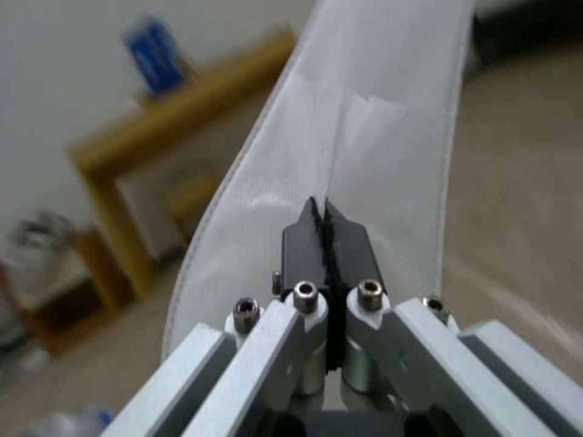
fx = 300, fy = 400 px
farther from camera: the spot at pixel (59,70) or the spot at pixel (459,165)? Looks like the spot at pixel (59,70).
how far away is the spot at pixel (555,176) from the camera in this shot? The depth is 1.02 m.
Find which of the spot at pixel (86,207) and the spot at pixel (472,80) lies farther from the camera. The farther one is the spot at pixel (472,80).
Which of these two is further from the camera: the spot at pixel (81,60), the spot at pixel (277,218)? The farther one is the spot at pixel (81,60).
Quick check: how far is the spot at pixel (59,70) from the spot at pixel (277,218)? Roughly 2.39 m in a straight line.
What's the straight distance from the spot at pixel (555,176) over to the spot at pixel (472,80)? About 1.64 m, straight-line.
